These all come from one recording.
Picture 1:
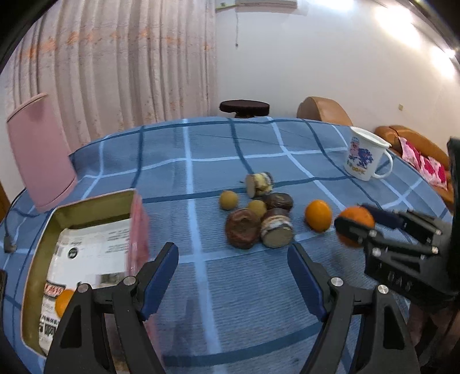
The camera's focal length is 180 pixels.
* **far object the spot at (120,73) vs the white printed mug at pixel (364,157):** the spot at (120,73)
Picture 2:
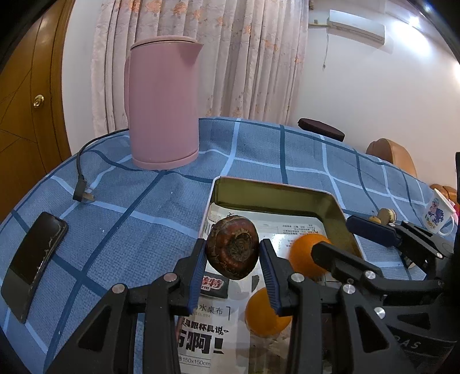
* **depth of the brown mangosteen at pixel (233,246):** 0.3 feet
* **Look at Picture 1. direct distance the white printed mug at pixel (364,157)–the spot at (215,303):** 1.2 feet
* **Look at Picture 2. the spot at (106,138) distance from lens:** 1.1 feet
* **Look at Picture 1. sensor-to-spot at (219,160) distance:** 1.1 feet
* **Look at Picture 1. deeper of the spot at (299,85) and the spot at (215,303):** the spot at (299,85)
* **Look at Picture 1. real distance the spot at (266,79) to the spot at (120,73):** 6.2 feet
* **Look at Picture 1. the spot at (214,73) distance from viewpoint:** 6.5 feet
